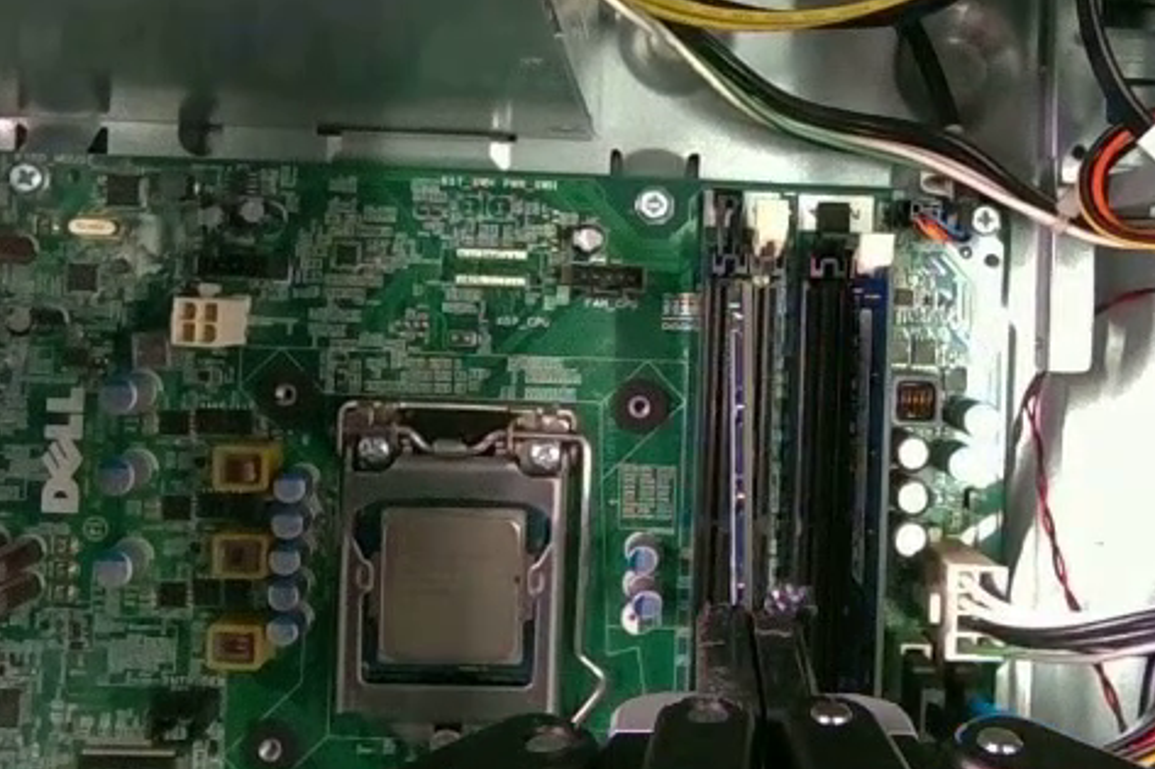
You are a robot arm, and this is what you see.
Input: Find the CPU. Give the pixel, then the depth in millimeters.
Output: [450, 582], 201 mm
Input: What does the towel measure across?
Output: towel not visible
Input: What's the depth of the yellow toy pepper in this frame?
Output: no yellow toy pepper visible
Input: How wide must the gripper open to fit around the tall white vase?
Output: tall white vase not visible
